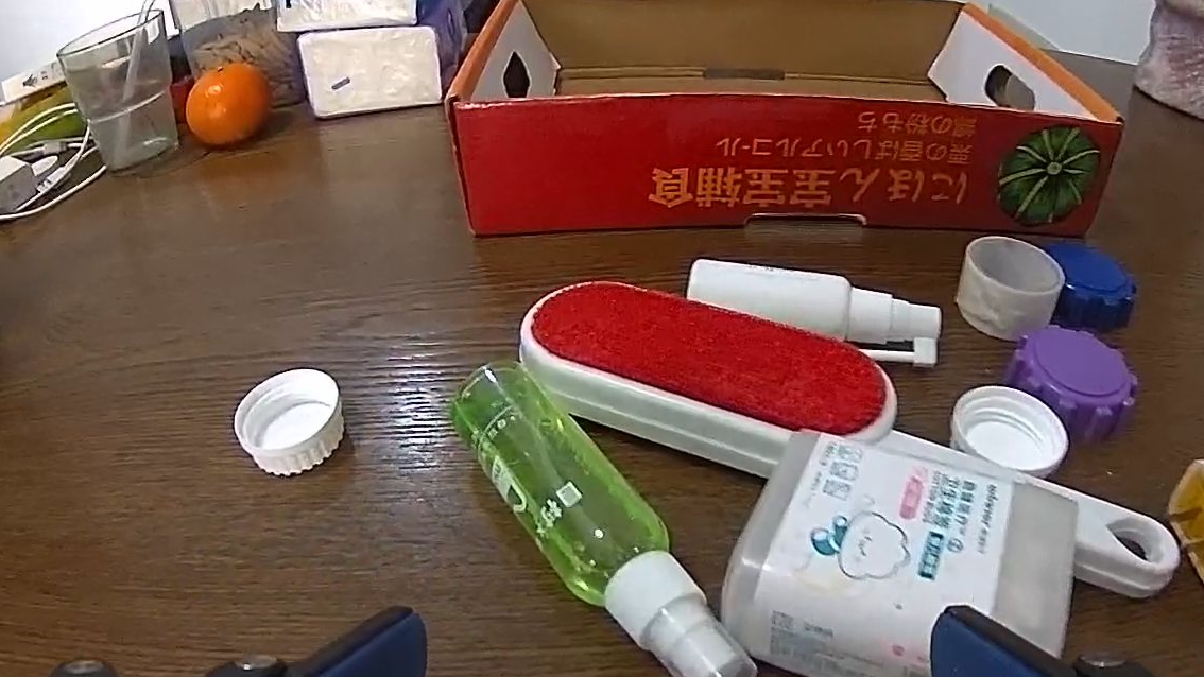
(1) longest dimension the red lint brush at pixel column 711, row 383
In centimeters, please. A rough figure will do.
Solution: approx. 13 cm
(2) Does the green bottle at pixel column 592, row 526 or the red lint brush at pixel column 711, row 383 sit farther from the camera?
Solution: the red lint brush
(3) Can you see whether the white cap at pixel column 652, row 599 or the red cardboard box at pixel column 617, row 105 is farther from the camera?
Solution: the red cardboard box
